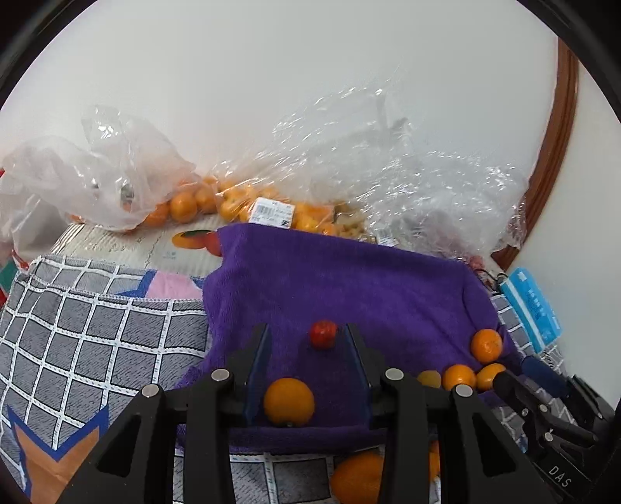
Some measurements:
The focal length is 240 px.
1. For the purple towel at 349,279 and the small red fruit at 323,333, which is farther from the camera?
The purple towel is the farther one.
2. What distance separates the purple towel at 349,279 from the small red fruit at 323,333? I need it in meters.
My estimate is 0.102 m.
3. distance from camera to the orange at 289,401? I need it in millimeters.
Around 127 mm.
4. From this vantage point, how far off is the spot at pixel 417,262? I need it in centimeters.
29.9 cm.
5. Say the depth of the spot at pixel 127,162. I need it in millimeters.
Somewhere near 155 mm.
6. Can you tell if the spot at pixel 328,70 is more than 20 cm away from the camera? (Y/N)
Y
